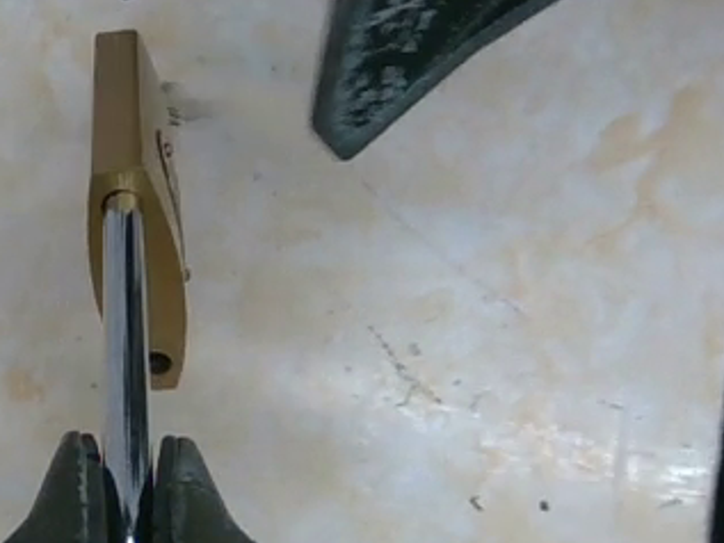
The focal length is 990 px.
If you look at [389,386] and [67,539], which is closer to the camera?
[67,539]

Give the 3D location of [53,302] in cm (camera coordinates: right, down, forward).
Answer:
(-9.9, 0.9, 30.6)

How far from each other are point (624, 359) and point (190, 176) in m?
0.149

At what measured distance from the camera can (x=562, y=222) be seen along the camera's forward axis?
345 millimetres

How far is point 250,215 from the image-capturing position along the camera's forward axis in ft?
1.080

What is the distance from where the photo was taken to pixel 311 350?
0.313 m

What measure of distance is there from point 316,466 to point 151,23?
0.557 feet

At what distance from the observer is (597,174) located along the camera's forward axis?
354 millimetres

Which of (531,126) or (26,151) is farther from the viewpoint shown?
(531,126)

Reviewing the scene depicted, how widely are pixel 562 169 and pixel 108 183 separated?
22.1cm

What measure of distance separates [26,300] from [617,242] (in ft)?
0.629

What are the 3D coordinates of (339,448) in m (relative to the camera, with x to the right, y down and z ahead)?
(-0.008, 0.054, 0.302)

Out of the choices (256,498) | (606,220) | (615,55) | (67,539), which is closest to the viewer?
(67,539)

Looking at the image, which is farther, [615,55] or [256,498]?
[615,55]

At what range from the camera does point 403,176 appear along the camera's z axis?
0.343m

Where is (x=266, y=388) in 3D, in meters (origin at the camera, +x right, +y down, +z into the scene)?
(-0.030, 0.036, 0.306)

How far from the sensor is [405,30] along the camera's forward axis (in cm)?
16.1

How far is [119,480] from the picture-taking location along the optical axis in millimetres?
117

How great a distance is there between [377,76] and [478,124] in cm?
19.7

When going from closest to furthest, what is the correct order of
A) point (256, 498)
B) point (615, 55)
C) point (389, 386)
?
point (256, 498)
point (389, 386)
point (615, 55)

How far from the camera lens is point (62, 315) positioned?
30.5 cm

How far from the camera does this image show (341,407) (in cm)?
30.7

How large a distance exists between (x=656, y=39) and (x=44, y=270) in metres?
0.227
